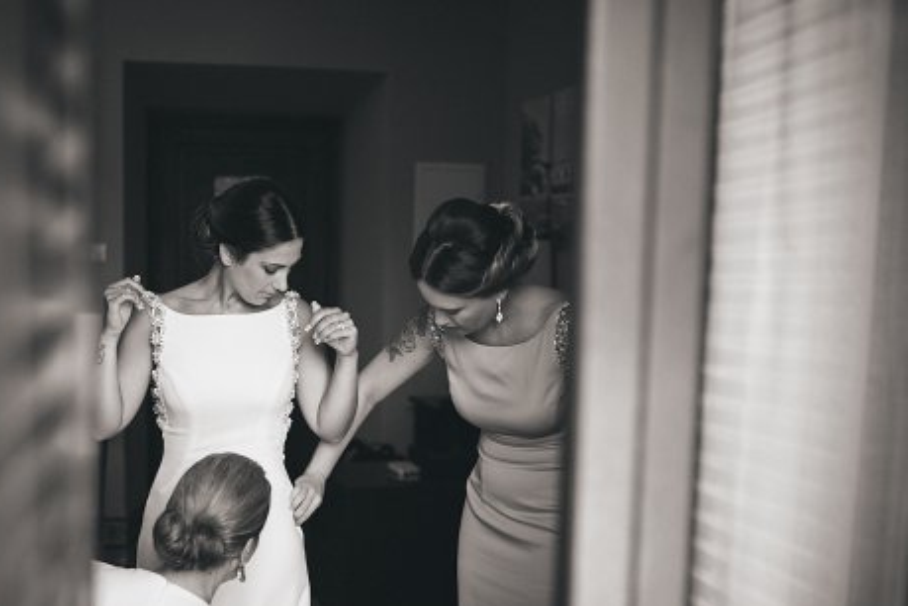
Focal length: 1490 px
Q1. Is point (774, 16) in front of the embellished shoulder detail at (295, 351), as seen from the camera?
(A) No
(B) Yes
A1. B

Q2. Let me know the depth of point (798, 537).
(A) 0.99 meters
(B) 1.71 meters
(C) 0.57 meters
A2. B

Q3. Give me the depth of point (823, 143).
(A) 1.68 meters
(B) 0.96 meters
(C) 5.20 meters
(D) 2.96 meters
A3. A

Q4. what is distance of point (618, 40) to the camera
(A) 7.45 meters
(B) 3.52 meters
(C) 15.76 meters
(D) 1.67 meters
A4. D

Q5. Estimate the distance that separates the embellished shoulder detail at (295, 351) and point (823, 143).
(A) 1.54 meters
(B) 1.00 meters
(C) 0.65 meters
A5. A

